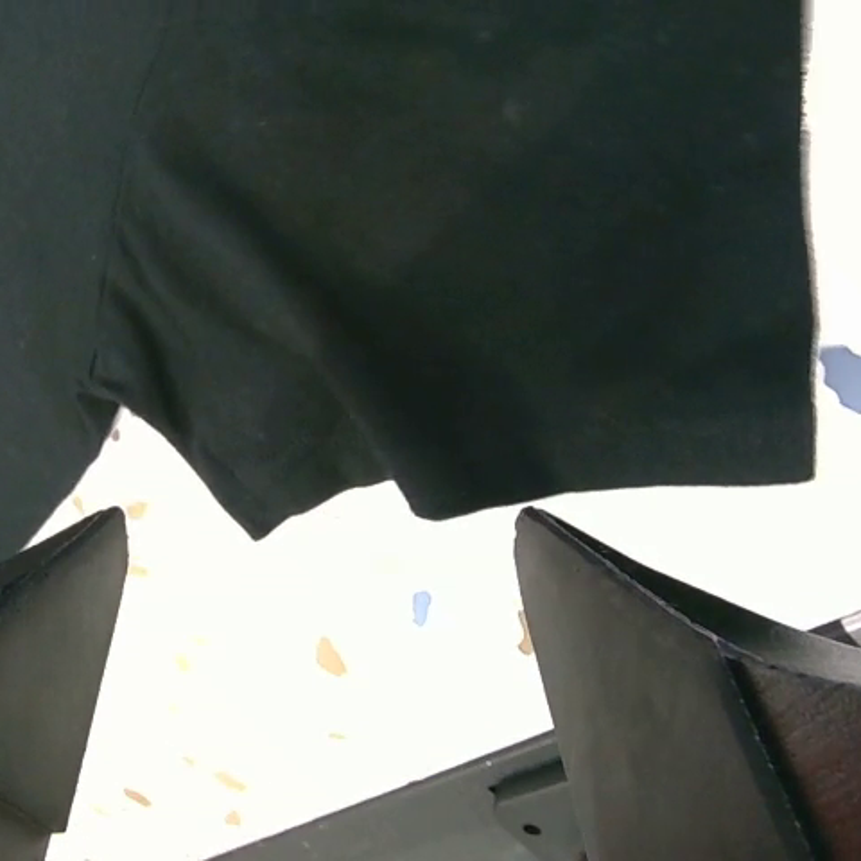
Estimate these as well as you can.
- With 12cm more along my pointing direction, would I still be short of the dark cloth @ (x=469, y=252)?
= No
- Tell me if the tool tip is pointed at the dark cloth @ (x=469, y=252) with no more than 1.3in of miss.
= No
